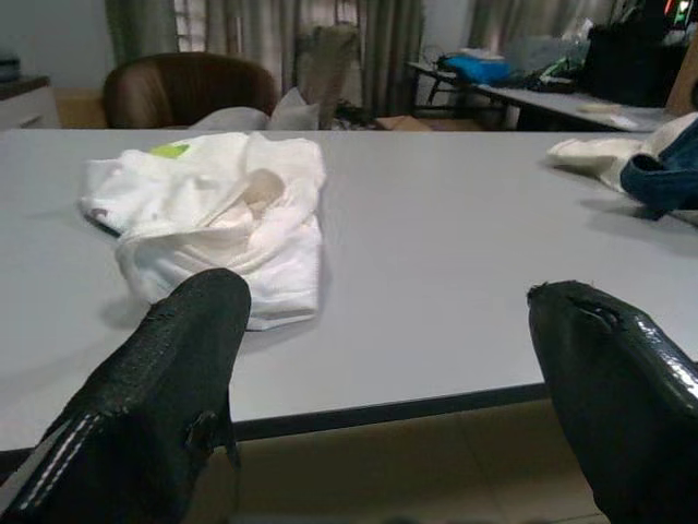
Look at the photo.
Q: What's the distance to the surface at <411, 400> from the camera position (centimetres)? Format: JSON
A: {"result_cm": 27.1}
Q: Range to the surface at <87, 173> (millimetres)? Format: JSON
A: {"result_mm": 499}
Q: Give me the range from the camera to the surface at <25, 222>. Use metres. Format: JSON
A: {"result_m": 0.452}
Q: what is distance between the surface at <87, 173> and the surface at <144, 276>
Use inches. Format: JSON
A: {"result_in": 11.2}
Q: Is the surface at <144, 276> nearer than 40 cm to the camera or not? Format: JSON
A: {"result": true}
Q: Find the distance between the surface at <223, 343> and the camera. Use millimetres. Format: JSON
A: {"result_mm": 85}
